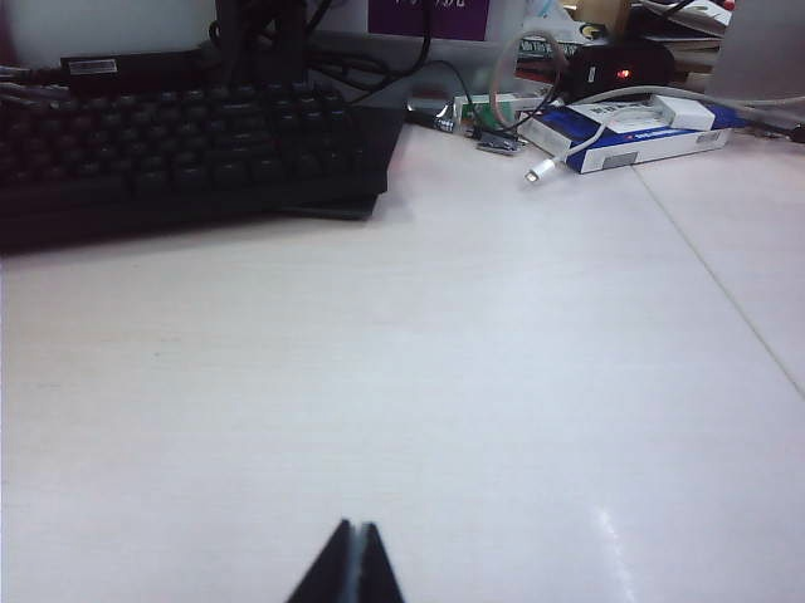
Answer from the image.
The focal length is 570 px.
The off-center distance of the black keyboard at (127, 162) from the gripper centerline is 176mm to the left.
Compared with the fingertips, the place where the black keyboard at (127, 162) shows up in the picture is higher.
